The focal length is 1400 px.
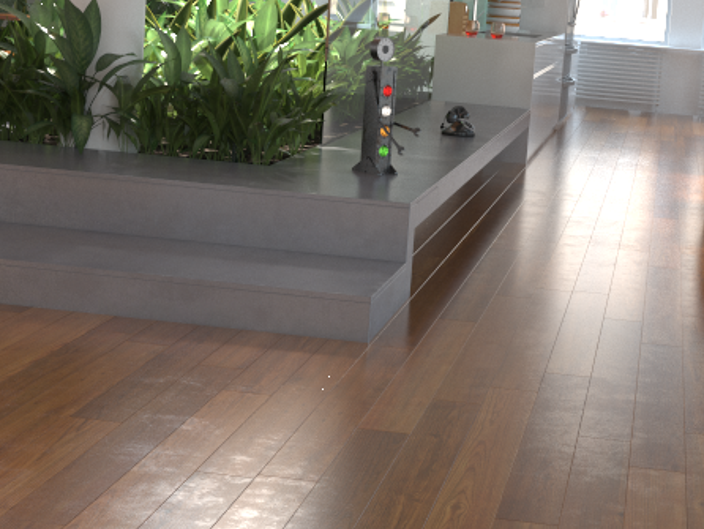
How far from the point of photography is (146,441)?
141 inches

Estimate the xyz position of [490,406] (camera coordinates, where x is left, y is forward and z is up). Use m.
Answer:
(-0.39, 3.98, -0.40)

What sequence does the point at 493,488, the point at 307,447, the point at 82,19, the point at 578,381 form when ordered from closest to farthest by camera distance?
the point at 493,488 < the point at 307,447 < the point at 578,381 < the point at 82,19

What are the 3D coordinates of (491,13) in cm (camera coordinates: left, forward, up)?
(-109, 1088, 197)

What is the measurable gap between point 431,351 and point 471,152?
233 cm

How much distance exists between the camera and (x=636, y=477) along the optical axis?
346cm

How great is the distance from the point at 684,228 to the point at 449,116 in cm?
136

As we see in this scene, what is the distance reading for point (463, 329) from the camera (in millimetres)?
4828

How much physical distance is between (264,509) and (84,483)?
422 millimetres

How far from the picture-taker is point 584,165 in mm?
9438

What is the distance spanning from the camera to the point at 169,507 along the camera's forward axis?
10.4 ft

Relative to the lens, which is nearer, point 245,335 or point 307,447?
point 307,447

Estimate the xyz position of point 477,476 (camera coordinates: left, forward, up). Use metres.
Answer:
(-0.31, 3.43, -0.51)

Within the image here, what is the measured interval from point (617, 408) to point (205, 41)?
9.76ft

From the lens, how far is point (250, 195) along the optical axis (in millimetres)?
5211

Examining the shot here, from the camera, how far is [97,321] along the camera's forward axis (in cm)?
468

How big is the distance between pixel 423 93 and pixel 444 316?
4.33m

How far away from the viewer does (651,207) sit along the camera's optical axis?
775 centimetres

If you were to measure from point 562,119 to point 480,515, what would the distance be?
909 centimetres

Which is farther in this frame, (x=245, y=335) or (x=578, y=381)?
(x=245, y=335)

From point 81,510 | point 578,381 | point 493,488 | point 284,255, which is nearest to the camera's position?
point 81,510

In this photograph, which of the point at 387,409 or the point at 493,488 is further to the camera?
the point at 387,409

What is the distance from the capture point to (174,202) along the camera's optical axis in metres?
5.28
